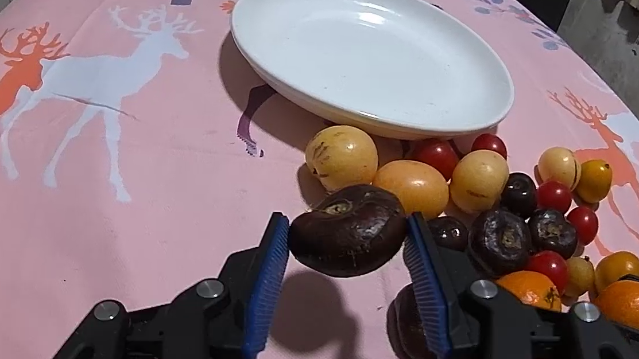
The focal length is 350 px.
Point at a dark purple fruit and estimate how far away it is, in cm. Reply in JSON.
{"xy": [348, 230], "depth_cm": 11.0}
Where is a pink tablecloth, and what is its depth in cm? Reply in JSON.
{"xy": [64, 217], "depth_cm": 14.0}
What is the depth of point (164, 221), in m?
0.16
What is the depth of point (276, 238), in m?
0.11
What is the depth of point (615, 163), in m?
0.31
